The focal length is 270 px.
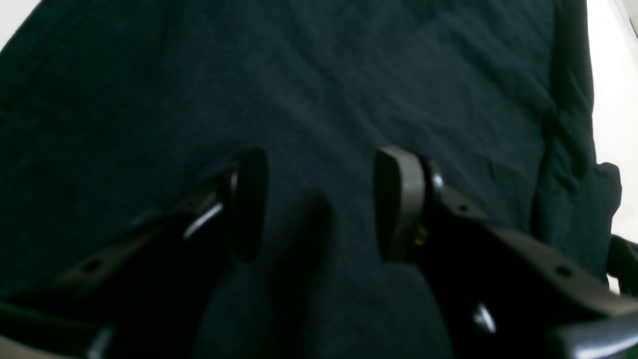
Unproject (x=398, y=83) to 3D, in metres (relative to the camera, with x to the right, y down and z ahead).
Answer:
(0.047, -0.063, 0.171)

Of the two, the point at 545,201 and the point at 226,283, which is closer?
the point at 226,283

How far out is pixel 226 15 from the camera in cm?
12.8

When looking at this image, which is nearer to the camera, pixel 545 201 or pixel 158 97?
pixel 158 97

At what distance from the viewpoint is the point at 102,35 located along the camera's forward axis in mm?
107

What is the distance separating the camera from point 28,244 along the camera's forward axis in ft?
0.31

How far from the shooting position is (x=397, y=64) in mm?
173

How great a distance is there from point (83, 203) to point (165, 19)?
84 mm

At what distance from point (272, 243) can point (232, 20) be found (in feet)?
0.36

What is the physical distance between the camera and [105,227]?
0.342 ft

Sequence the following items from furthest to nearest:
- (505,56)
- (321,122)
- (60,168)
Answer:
(505,56) → (321,122) → (60,168)

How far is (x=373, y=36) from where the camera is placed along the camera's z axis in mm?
165

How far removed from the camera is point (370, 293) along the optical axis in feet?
0.50

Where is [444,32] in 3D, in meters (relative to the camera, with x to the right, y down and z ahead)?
(0.086, -0.106, 0.191)

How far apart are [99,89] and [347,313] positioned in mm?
153

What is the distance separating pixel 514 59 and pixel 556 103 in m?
0.06

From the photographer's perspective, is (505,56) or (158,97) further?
(505,56)

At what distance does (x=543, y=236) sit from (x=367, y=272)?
175mm

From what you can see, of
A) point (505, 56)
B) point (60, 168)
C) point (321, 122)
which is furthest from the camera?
point (505, 56)

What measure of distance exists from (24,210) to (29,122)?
1.24 inches

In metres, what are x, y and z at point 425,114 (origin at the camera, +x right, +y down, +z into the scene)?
(0.067, -0.045, 0.179)

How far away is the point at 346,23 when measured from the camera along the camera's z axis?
0.16 m

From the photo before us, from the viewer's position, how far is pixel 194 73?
0.396 ft
